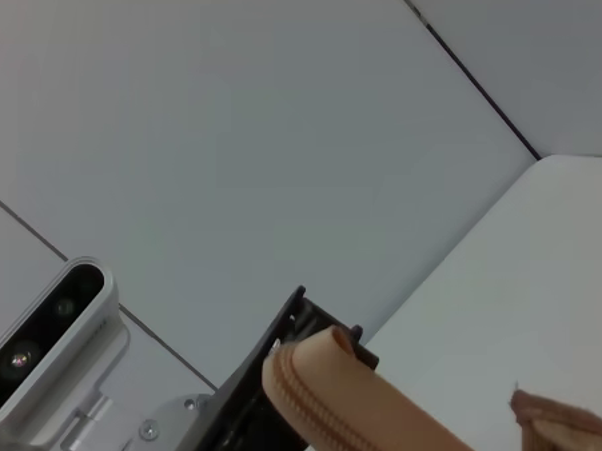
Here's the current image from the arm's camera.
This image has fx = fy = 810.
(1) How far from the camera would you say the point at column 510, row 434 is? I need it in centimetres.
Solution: 57.6 cm
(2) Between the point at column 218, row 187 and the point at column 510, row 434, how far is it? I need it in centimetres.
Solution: 34.2 cm
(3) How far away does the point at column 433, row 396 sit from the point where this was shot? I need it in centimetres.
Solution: 67.2 cm
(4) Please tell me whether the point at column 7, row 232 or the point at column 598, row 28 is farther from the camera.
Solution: the point at column 7, row 232
